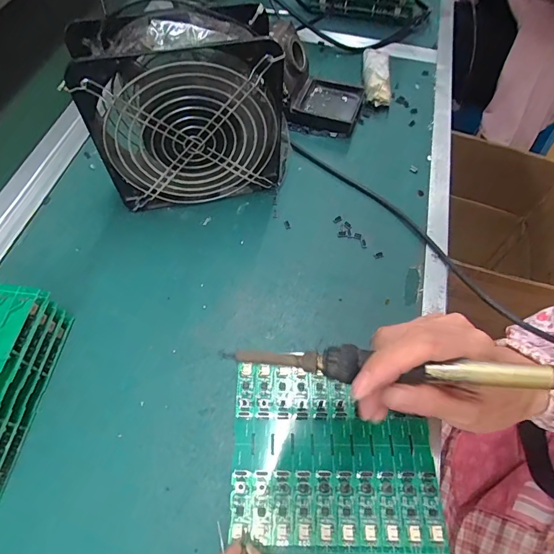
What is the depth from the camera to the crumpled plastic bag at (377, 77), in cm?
47.4
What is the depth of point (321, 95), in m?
0.386
